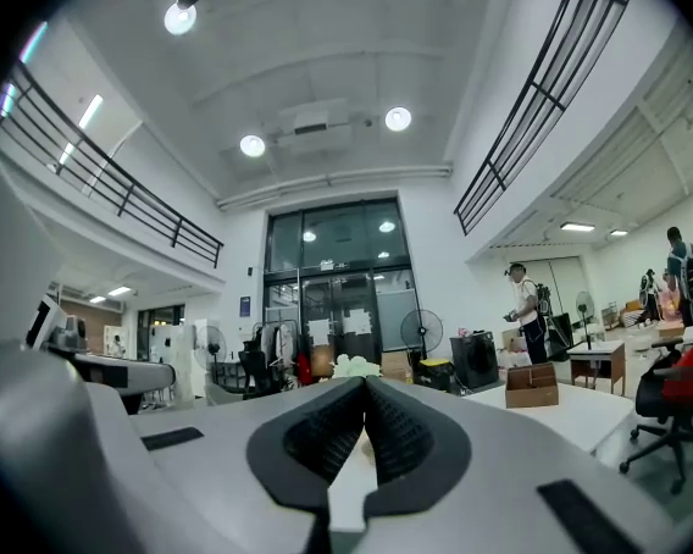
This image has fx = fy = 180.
Seen from the camera, point [500, 366] lies at a depth of 2.54 m.
The depth at point [455, 208] is 4.44 m.
The photo places point [410, 338] at a depth of 3.91 m.
